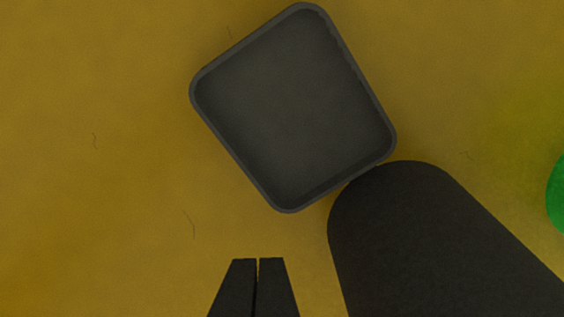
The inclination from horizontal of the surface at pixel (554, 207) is 90°.
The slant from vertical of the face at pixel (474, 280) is 0°.
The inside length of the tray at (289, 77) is 2.7in.
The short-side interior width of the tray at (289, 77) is 2.3in.
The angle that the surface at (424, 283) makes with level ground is 90°.
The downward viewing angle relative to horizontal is 68°.
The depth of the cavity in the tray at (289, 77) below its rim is 0.3in.
